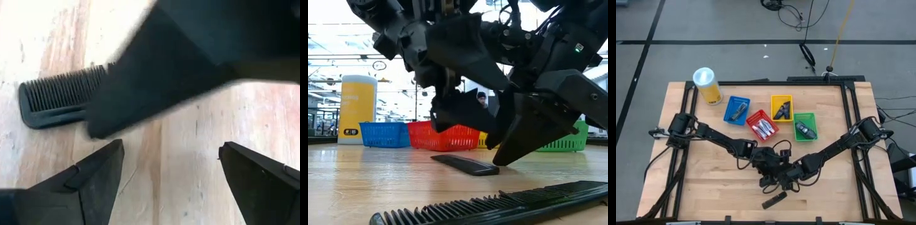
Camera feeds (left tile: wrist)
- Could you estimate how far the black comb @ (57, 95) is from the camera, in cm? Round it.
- Estimated at 10 cm.
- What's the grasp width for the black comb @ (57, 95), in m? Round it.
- 0.04 m
